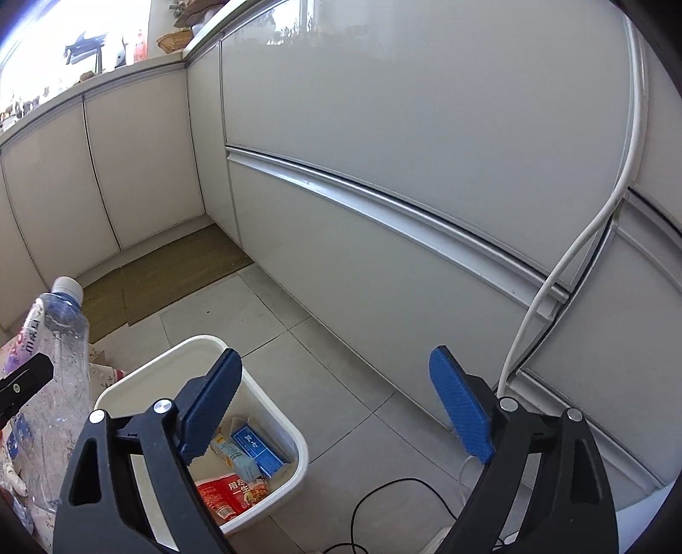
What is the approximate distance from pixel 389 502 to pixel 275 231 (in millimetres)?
586

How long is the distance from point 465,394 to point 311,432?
46.8 centimetres

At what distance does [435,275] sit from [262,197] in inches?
15.68

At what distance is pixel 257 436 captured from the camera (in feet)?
1.229

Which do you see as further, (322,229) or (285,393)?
(285,393)

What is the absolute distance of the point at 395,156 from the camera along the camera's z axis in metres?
0.251

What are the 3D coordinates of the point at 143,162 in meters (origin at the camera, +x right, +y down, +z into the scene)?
(-0.692, -0.433, 0.686)

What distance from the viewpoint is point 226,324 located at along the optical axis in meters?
0.660

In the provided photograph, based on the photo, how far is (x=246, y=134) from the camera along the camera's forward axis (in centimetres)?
46.5

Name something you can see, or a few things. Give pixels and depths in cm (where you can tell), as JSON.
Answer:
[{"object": "blue box", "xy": [258, 448], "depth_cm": 35.7}, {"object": "pale packet", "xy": [235, 456], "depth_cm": 33.0}, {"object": "black cable", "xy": [382, 486]}, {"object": "white cable", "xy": [568, 254]}, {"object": "red wrapper", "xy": [230, 494], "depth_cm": 28.0}, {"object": "bin", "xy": [294, 443], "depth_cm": 21.8}]

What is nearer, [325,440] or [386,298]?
[386,298]

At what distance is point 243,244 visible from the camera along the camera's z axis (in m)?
0.750

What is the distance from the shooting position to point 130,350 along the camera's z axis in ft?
1.824

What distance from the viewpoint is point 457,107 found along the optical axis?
0.175 meters

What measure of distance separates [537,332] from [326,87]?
37.0 cm

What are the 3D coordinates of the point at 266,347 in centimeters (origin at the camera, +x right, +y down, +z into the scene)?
(-17.0, 15.9, 61.3)

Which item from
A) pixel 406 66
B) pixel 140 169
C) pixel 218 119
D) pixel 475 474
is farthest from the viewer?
pixel 140 169

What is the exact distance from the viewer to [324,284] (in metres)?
0.481
